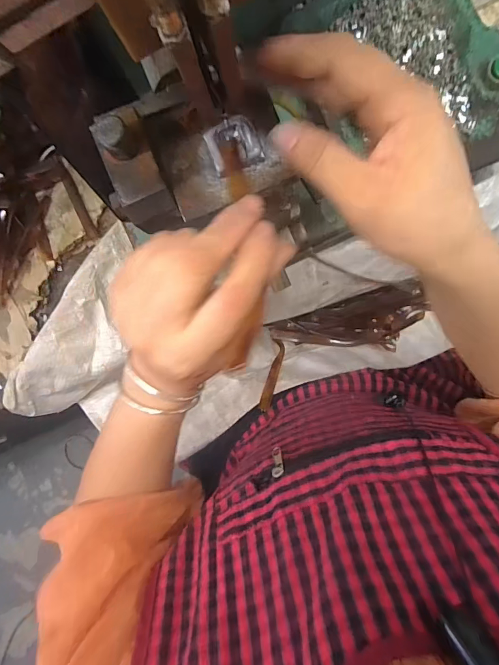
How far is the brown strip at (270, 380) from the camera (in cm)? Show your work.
Edge pixels: (280, 340), (264, 411)
Actual size ~ 9.2 cm
Size in the image = sqrt((280 - 264)**2 + (411 - 340)**2) = 73 px
Focal length ~ 380 px
Distance = focal length * actual size / size in the image = 380 * 9.2 / 73 = 47.9 cm
